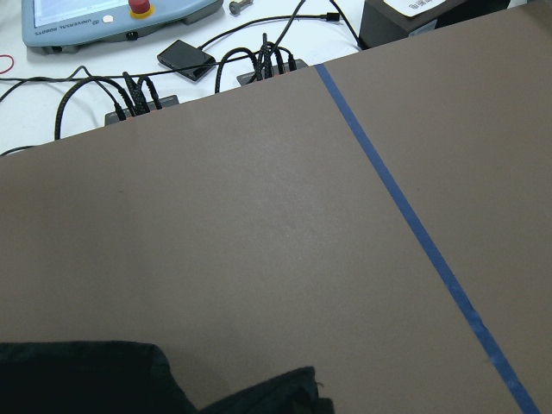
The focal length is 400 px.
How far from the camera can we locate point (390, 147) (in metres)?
0.357

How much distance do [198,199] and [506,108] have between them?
0.299m

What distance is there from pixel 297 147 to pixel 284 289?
5.24 inches

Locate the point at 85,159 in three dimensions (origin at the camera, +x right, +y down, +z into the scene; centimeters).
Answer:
(-17.2, -4.1, 35.8)

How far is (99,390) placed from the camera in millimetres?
261

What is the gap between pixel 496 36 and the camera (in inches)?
16.88

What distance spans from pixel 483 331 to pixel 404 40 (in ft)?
1.003

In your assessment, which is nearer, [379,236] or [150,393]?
[150,393]

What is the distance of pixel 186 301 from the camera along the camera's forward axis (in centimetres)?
29.1

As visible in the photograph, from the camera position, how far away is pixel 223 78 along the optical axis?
548 mm

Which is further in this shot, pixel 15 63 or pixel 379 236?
pixel 15 63

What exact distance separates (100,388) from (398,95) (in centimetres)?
35.0

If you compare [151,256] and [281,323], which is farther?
[151,256]

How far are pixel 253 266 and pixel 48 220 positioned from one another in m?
0.174

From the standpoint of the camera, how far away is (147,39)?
59.9cm

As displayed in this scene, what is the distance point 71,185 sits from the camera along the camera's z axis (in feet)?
1.129

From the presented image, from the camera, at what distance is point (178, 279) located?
0.299 metres

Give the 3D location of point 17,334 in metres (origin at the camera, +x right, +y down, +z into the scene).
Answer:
(-0.184, 0.091, 0.281)

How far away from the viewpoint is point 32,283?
0.300m

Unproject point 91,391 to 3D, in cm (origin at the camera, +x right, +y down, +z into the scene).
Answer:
(-12.2, 12.2, 26.1)

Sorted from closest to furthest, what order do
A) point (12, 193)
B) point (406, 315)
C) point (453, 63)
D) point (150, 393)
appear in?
point (150, 393) < point (406, 315) < point (12, 193) < point (453, 63)

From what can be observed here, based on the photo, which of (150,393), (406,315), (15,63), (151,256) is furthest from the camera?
(15,63)

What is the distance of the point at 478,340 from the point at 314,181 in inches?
6.64
